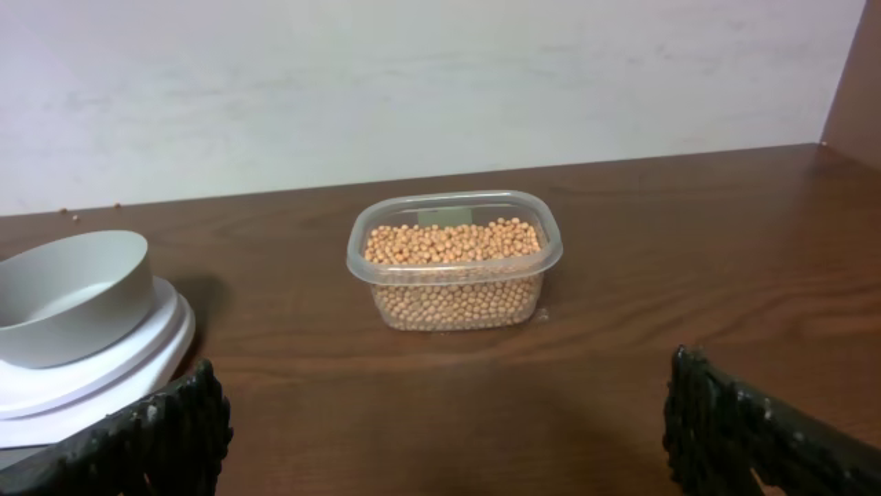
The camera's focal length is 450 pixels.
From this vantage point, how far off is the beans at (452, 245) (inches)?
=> 14.0 inches
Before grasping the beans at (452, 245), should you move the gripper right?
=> Yep
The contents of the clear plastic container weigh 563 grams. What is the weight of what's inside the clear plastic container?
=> The contents weigh 563 grams.
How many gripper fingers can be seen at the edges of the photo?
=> Two gripper fingers can be seen.
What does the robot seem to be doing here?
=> It seems to be getting ready to scoop or move something between the container and the round dish on the left.
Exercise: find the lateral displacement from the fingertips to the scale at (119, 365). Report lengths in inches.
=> Left by 8.5 inches
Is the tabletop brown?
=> Yes, it's brown.
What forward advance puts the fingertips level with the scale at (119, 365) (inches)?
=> 6.5 inches
